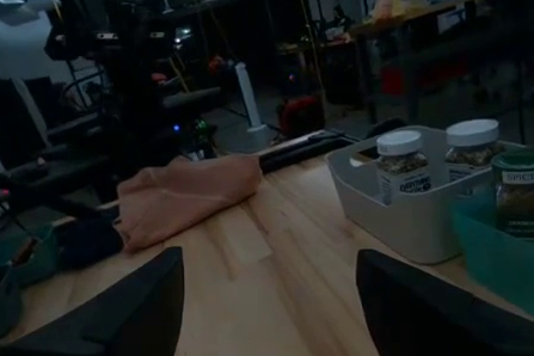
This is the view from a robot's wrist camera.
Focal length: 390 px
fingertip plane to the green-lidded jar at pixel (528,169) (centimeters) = 17
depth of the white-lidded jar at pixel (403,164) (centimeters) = 40
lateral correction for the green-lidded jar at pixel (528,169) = right
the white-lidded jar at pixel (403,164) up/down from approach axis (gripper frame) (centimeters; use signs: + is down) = 5
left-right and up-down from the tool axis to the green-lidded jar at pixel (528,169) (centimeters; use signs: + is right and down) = [19, 2]
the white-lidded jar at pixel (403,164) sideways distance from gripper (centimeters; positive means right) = 16
